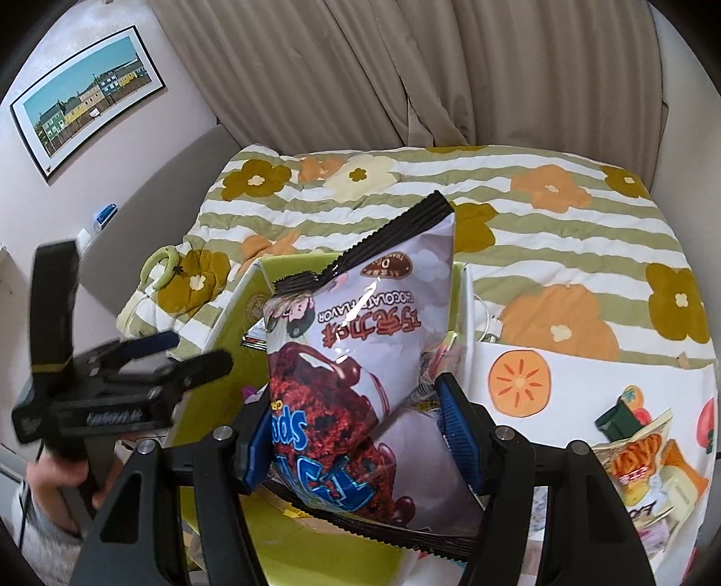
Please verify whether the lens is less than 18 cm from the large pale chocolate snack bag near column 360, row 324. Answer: yes
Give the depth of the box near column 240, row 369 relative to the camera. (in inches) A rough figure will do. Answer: 12 in
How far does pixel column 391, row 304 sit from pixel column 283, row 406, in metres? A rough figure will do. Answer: 0.05 m
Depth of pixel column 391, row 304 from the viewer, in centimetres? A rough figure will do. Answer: 9 cm
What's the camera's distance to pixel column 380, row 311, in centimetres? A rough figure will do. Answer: 9 cm
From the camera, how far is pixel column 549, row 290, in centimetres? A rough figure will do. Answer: 47 cm
